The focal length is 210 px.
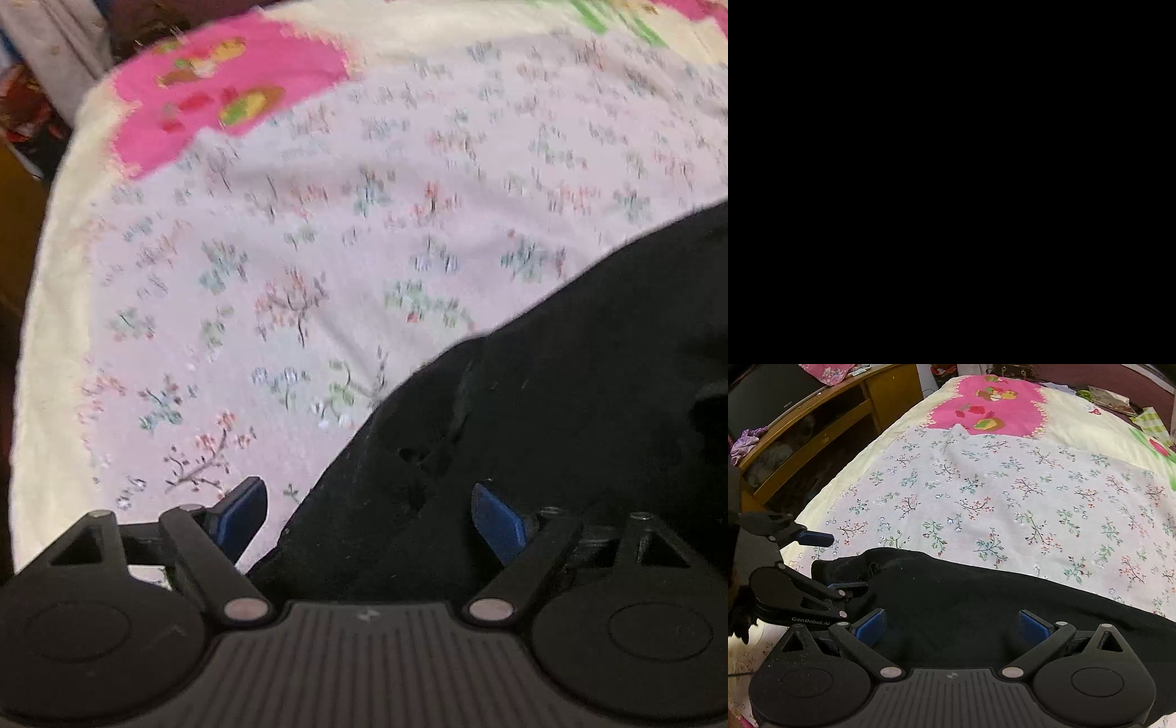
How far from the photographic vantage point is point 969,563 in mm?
263

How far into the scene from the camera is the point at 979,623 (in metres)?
0.22

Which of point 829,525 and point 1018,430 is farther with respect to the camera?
point 1018,430

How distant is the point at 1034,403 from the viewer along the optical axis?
1.427 ft

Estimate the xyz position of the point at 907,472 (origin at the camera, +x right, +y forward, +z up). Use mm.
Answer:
(-90, 371, 171)

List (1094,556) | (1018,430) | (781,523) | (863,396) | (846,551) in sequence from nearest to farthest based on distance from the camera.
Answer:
(781,523) → (1094,556) → (846,551) → (1018,430) → (863,396)

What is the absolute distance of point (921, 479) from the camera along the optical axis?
1.145 ft

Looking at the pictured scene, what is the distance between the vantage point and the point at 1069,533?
0.26 m

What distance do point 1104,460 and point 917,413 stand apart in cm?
52.3

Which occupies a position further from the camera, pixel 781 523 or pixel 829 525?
pixel 829 525

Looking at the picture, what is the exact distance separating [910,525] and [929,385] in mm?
1962

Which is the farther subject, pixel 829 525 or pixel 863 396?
pixel 863 396

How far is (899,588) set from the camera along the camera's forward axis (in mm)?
230

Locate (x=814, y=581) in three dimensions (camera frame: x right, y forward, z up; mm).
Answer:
(-121, 149, -18)

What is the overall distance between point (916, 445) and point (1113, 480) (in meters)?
0.44

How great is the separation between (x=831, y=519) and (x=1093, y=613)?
0.43 metres

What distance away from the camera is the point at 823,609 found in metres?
0.14

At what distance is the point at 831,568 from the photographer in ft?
0.80

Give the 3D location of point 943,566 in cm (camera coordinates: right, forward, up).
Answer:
(-1.3, 24.5, -0.7)

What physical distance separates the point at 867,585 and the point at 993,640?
15.3 centimetres

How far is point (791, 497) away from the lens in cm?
73.3

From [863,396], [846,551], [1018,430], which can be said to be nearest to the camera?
[846,551]

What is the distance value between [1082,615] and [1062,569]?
0.07 m
